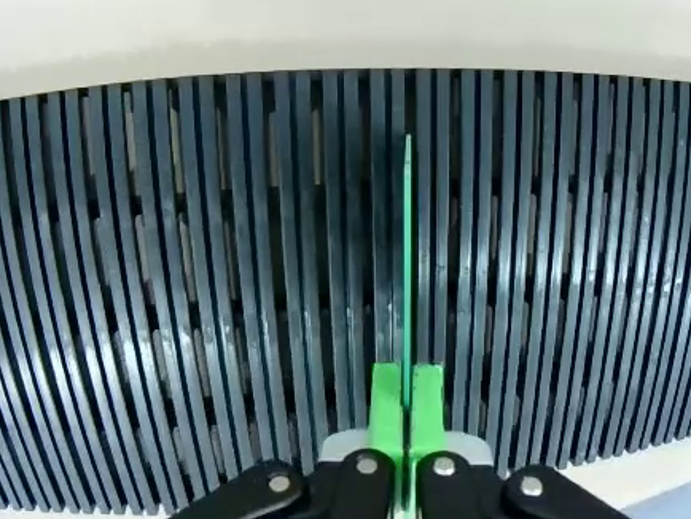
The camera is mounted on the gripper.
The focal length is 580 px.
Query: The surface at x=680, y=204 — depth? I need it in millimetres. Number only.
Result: 210
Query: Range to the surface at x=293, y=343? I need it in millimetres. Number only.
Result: 208
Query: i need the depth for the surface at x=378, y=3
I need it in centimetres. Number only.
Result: 19.6
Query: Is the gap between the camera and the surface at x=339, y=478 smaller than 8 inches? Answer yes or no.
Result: yes
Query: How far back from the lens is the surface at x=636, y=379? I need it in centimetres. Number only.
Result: 23.2
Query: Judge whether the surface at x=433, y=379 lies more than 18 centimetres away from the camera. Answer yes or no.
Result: no
